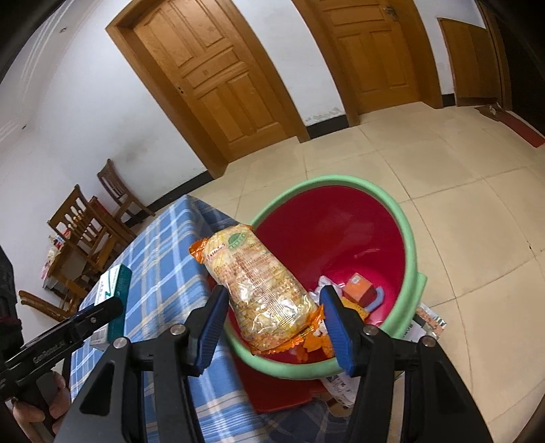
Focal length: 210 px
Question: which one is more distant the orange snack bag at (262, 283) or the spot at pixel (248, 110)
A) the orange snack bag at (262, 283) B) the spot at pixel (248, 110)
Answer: B

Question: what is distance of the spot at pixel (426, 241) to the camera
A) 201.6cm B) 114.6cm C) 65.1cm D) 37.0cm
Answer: C

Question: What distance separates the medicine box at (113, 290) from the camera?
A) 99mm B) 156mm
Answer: B

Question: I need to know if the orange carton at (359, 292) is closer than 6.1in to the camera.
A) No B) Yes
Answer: A

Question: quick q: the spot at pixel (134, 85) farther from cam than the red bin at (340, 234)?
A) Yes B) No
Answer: A

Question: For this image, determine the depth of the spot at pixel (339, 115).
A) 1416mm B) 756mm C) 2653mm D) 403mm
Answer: A

